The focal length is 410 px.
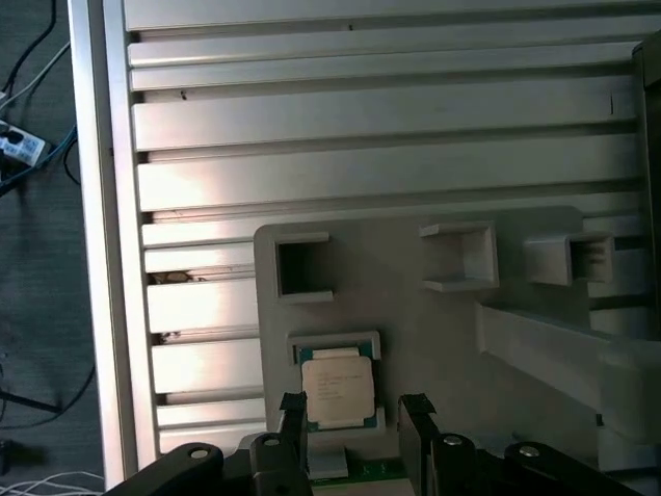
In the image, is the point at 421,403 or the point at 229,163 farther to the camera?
the point at 229,163

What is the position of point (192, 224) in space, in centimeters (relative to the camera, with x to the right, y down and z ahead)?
(-9.0, -1.6, 26.9)

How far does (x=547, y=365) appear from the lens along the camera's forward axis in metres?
0.190

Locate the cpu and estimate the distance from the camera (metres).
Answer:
(336, 388), 0.249 metres

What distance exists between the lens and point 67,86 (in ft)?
3.505

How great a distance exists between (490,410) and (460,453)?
0.625 ft

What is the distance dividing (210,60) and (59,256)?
1.027 meters

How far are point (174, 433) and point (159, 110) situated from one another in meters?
0.212

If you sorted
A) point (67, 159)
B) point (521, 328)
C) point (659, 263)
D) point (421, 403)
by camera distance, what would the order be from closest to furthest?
1. point (421, 403)
2. point (521, 328)
3. point (659, 263)
4. point (67, 159)

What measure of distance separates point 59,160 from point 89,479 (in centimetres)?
84.7

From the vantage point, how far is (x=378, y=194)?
10.73 inches

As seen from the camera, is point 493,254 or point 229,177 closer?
point 493,254

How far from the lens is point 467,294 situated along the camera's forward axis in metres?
0.268

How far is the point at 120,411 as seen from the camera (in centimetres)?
26.5

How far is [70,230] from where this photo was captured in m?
1.067

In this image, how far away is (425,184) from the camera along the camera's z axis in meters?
0.273

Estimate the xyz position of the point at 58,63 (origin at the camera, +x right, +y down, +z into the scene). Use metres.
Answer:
(-0.710, -0.481, 1.067)

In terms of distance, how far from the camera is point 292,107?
27.0cm
